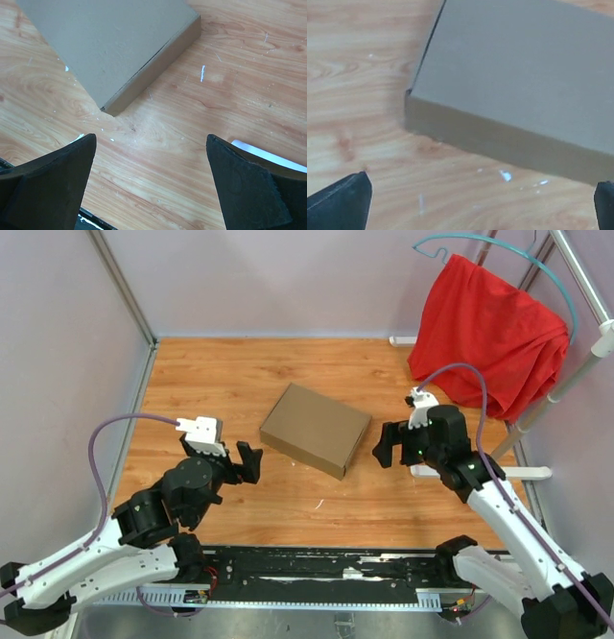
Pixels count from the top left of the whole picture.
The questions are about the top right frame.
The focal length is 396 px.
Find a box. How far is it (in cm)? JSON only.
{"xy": [542, 89], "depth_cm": 39.9}
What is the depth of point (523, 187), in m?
0.42
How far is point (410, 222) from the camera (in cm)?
38.0
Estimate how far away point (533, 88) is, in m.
0.40
